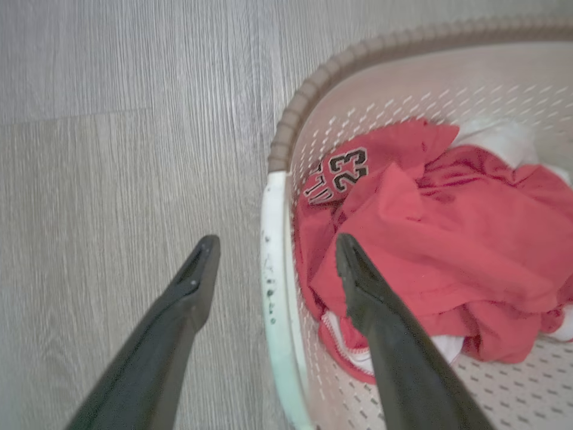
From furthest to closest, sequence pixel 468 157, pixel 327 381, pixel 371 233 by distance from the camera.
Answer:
1. pixel 468 157
2. pixel 371 233
3. pixel 327 381

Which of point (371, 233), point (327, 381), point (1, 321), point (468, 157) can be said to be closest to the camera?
point (327, 381)

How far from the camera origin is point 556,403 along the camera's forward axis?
0.597 ft

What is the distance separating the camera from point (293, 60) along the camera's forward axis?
0.302 m

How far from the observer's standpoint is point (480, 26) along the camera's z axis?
6.14 inches

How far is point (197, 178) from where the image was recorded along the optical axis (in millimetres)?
292

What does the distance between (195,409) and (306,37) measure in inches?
15.51

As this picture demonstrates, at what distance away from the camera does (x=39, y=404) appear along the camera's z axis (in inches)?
10.96

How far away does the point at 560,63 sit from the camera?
18.1 centimetres

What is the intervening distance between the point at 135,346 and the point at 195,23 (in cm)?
33.6

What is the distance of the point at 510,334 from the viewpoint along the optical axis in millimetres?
222

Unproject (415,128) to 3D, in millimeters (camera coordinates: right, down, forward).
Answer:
(102, -69, 228)

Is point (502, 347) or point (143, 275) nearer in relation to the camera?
point (502, 347)

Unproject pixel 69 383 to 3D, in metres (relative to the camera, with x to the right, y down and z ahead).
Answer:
(-0.211, 0.165, 0.280)

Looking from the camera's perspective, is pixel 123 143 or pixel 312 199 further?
pixel 123 143

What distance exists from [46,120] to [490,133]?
0.425 metres

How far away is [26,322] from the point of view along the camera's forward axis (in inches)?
11.04

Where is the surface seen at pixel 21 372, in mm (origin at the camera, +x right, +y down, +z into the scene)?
(-261, 156, 279)

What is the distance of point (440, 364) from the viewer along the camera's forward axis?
60 millimetres

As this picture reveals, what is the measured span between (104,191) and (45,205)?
0.202 ft

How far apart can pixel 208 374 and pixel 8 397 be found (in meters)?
0.202

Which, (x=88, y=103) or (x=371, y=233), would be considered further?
(x=88, y=103)

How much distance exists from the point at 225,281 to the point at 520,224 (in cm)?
26.2
